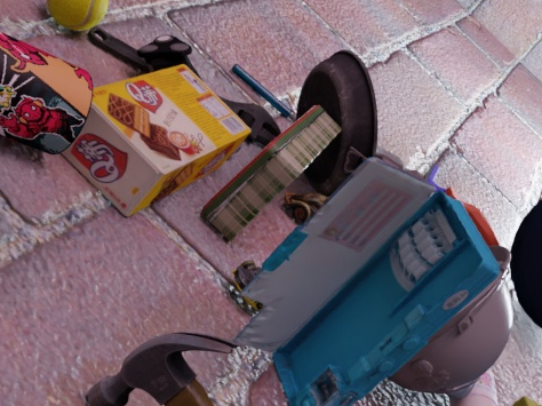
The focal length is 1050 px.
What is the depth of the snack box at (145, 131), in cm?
105.3
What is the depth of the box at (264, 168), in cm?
112.4
